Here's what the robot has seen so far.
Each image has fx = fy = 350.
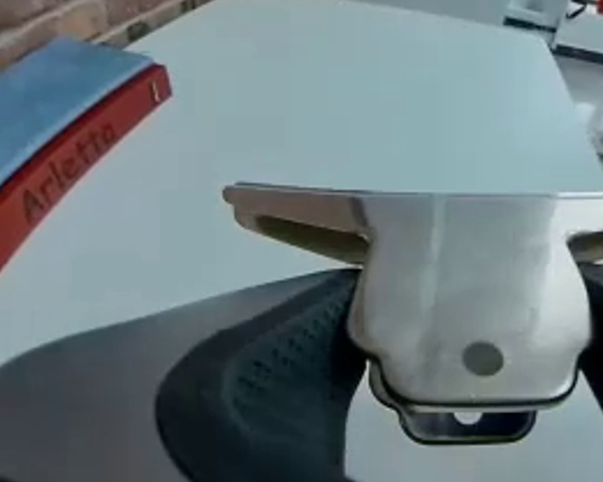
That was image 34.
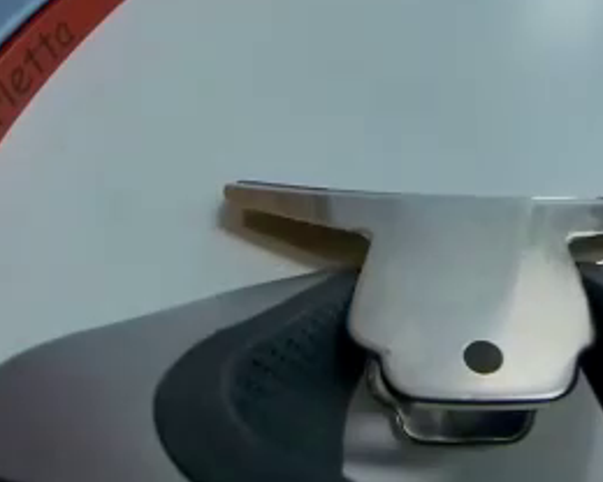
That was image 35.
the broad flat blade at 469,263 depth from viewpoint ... 79 mm.
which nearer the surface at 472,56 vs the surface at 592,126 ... The surface at 592,126.
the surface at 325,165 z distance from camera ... 148 mm.
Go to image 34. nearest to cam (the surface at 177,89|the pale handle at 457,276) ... The pale handle at 457,276.
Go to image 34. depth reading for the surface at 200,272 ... 253 mm.
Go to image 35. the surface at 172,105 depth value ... 192 mm.
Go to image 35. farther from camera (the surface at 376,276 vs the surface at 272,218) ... The surface at 272,218.
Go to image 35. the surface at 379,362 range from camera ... 84 mm.
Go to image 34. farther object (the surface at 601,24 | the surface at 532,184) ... The surface at 601,24.
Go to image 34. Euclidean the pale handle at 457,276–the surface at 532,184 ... 229 mm.
